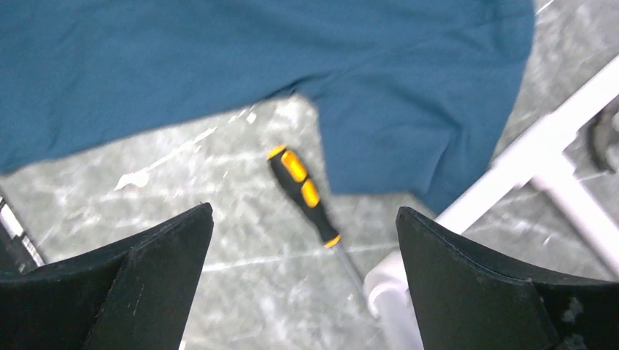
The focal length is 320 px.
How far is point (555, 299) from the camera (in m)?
0.051
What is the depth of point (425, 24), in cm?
29.6
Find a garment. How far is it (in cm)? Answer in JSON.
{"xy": [121, 67], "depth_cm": 28.6}
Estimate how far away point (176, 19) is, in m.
0.291
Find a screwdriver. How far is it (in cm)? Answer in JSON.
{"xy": [290, 174], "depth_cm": 28.2}
